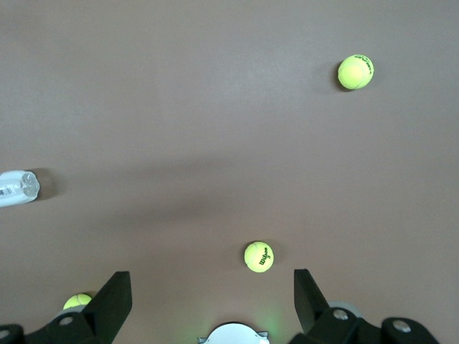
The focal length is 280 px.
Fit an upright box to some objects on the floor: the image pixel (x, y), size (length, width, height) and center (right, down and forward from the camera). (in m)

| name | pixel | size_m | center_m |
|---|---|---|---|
| yellow tennis ball | [355, 72] | [0.062, 0.061, 0.060] | [0.250, -0.203, 0.565] |
| yellow tennis ball | [259, 256] | [0.066, 0.055, 0.064] | [0.067, 0.193, 0.650] |

